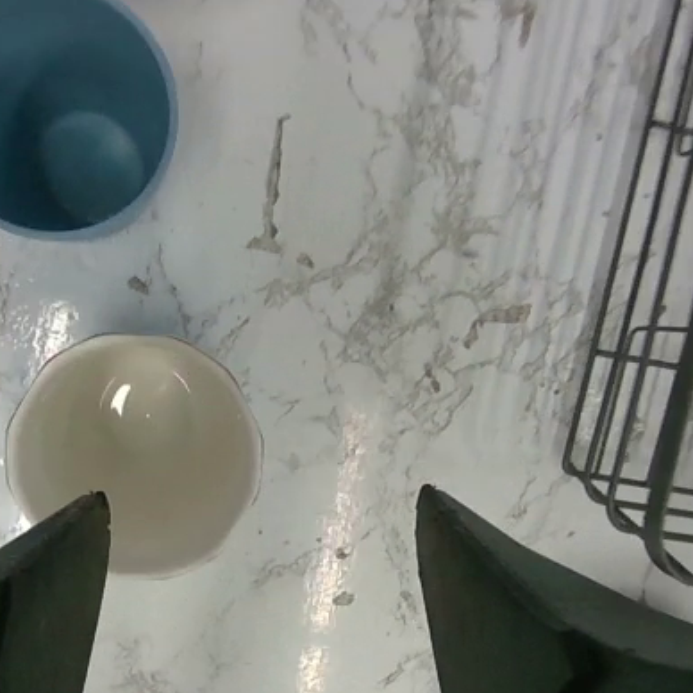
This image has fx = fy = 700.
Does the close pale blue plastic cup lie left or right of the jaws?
Left
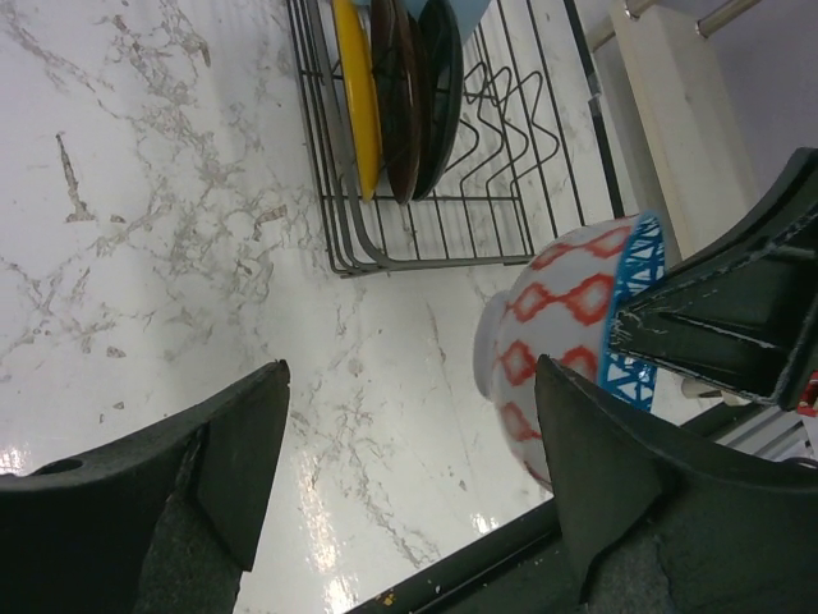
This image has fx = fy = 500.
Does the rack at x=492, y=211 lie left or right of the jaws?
Right
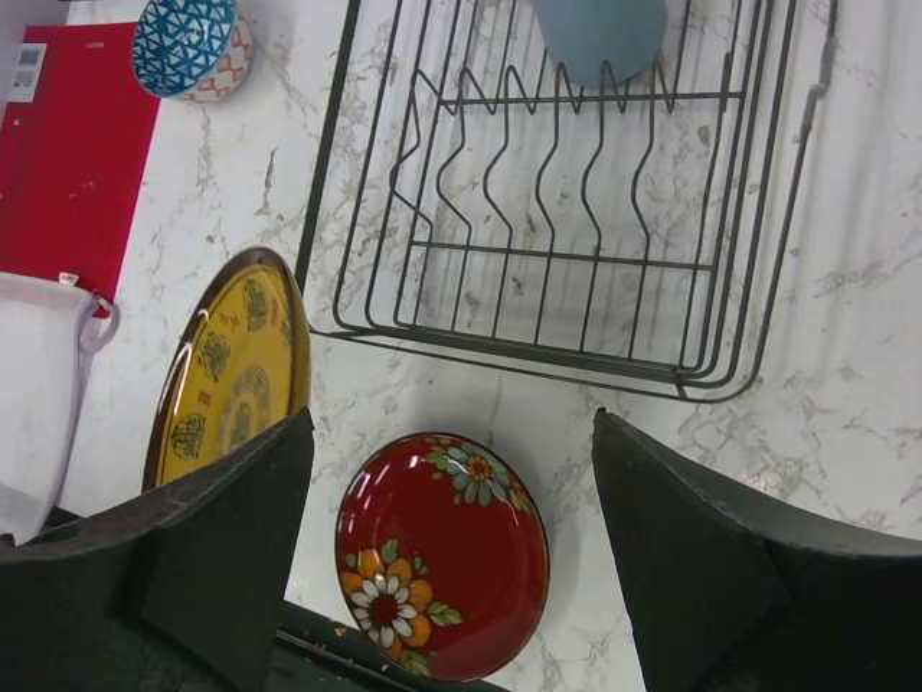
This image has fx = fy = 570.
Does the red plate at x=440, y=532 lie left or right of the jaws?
Left
